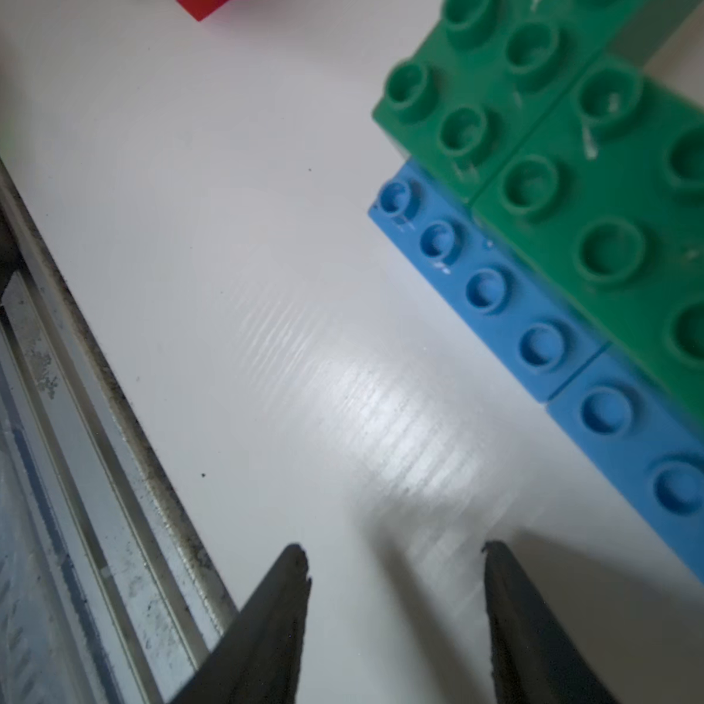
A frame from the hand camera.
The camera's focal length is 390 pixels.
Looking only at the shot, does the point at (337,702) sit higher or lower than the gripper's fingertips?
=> lower
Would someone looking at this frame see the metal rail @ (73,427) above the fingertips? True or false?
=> true
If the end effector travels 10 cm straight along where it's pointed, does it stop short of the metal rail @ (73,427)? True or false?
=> false
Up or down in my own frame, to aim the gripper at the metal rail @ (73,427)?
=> down
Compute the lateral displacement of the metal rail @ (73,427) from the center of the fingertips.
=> 14.8 cm left
